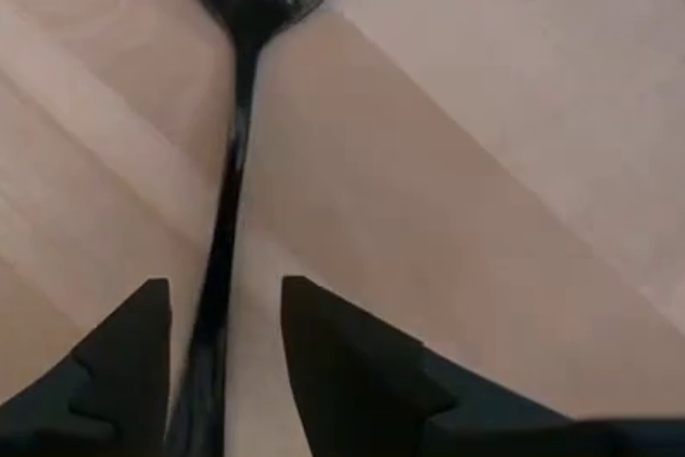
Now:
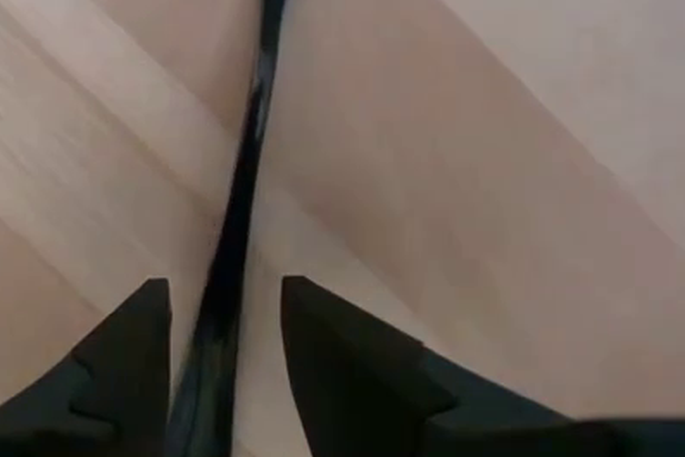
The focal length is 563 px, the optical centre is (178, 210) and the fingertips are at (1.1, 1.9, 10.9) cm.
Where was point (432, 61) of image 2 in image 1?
[386, 113]
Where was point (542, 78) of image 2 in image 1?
[484, 126]
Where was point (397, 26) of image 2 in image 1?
[355, 84]
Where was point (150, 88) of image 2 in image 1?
[138, 141]
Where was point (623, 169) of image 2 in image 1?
[560, 202]
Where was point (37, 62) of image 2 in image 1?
[36, 120]
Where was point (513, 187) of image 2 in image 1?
[464, 220]
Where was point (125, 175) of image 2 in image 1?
[114, 215]
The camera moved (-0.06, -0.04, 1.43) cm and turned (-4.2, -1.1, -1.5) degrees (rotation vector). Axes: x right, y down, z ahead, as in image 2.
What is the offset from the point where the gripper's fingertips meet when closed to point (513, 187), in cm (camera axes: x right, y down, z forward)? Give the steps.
Same point in image 1: (464, 220)
Lens distortion: small
Without the rotation = (464, 220) rotated by (4.2, 1.1, 1.5) degrees = (478, 186)
Disparity in x = 478 - 513 = -35 px
Pixels from centre = 478 - 178 = 300 px
Depth = (focal length * move right - pixels from centre * move ahead) / disparity = (563 * (-0.06) - 300 * 1.43) / (-35) = (-33.78 - 429) / (-35) = -462.78 / (-35) = 13.2 cm
Right of the camera = (x - centre x) * depth / focal length = (513 - 178) * 13.2 / 563 = 7.9 cm
Down from the camera = (y - centre y) * depth / focal length = (187 - 210) * 13.2 / 563 = -0.5 cm
From the fingertips = (right, down, depth) - fingertips = (7.9, -0.5, 13.2) - (1.1, 1.9, 10.9) = (6.8, -2.4, 2.3) cm
If I closed now, would that point be between the fingertips? no
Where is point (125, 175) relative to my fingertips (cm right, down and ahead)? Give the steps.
Same point in image 1: (114, 215)
Lens distortion: small
Without the rotation = (114, 215) rotated by (4.2, 1.1, 1.5) degrees = (125, 172)
Disparity in y = 172 - 175 = -3 px, too small to triangulate
Depth: about 12.5 cm
Right of the camera = (x - centre x) * depth / focal length = (125 - 178) * 12.5 / 563 = -1.2 cm
Down from the camera = (y - centre y) * depth / focal length = (175 - 210) * 12.5 / 563 = -0.8 cm
From the fingertips = (right, down, depth) - fingertips = (-1.2, -0.8, 12.5) - (1.1, 1.9, 10.9) = (-2.3, -2.7, 1.6) cm
If I closed now, would that point be between the fingertips? no
